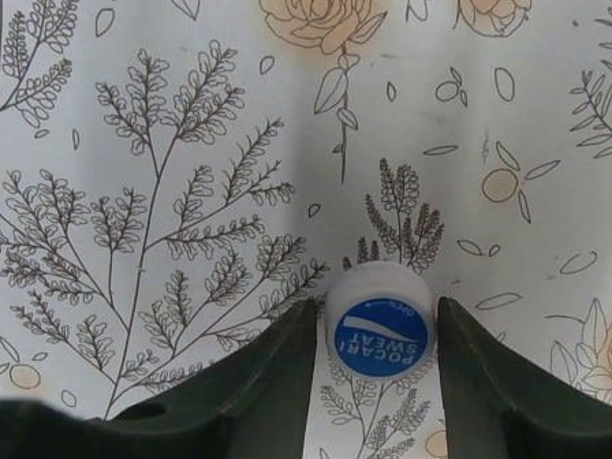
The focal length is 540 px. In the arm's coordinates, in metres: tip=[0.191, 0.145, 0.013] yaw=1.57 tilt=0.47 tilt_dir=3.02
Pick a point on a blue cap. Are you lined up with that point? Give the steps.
Blue cap: pixel (377, 327)
Spot straight below the gripper: (375, 309)
Offset right in the image ~ 0.000 m
Offset up in the image ~ 0.003 m
Image right, in the arm's axes = (cos(yaw), sin(yaw)) = (cos(1.57), sin(1.57)) = (0.001, 1.000)
Image up, in the arm's axes = (-sin(yaw), cos(yaw)) = (-1.000, 0.001)
Move = offset right * image right + offset up * image up = 0.000 * (0.001, 1.000) + 0.003 * (-1.000, 0.001) = (-0.003, 0.000) m
Goal = tip + move = (0.191, 0.145) + (-0.003, 0.000) = (0.188, 0.145) m
Length of the move = sqrt((-0.003)**2 + 0.000**2) = 0.003 m
Lined up (within 0.02 m)? 0.003 < 0.02, so yes
